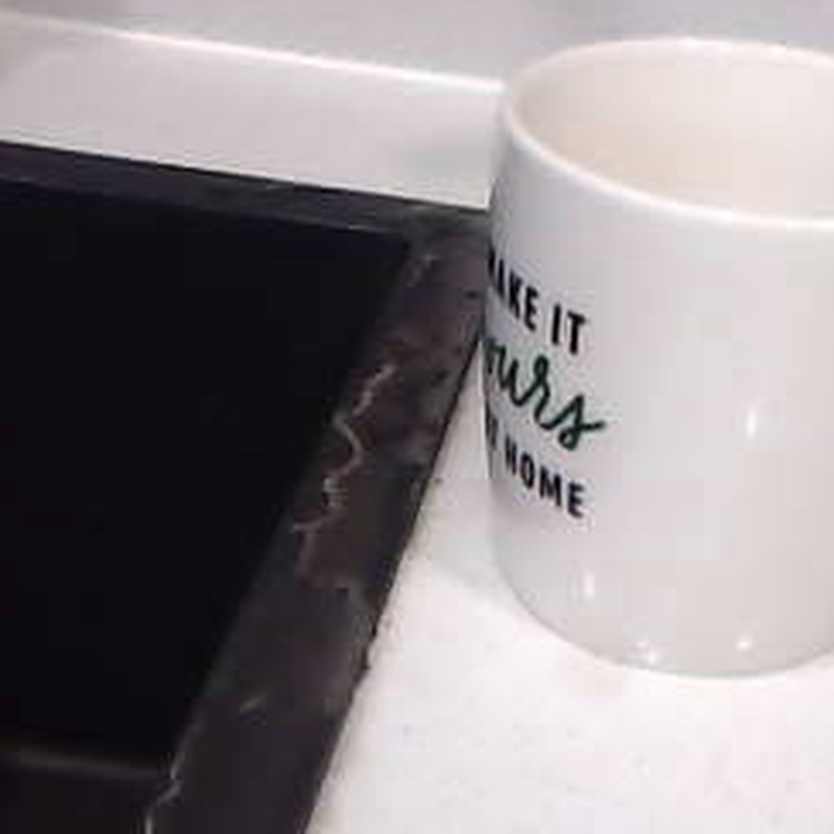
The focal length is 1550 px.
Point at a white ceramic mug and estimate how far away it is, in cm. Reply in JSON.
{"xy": [740, 230], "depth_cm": 23.0}
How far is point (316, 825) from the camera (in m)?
0.24
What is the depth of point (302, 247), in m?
0.42
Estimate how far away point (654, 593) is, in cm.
27.2
